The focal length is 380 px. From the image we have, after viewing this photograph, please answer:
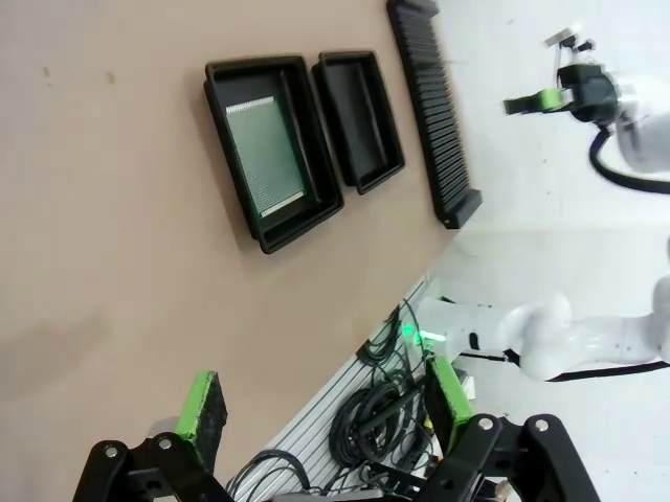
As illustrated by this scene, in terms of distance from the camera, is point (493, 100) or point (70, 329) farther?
point (493, 100)

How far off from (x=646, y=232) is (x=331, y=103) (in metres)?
1.750

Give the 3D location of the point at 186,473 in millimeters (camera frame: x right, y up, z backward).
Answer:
(-38, -57, -82)

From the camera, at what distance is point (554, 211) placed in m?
1.633

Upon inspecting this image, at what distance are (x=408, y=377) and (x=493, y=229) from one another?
1.228m

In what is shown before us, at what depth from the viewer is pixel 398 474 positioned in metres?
0.695

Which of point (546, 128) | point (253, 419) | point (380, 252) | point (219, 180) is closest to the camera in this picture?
point (219, 180)

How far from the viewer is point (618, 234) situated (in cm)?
144.6

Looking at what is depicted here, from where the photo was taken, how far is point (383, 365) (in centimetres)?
84.7

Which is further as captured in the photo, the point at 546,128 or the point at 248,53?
the point at 546,128

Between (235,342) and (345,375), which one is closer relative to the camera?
(235,342)

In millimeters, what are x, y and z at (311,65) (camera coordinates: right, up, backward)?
(-27, 242, -441)

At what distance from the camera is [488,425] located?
0.092 meters

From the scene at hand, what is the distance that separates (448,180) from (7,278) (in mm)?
724

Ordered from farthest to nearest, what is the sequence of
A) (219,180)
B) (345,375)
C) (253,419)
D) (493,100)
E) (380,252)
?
1. (493,100)
2. (345,375)
3. (380,252)
4. (253,419)
5. (219,180)

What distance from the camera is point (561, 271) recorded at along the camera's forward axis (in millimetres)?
1690

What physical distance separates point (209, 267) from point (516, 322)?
0.754 m

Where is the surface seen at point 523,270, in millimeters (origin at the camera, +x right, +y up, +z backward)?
(1008, -81, -1820)

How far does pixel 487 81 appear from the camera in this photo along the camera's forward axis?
5.188ft

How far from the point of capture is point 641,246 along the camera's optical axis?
1380mm

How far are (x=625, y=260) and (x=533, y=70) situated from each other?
1.012m

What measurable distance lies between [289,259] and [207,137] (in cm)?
16.2

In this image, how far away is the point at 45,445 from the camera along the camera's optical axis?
0.206 meters
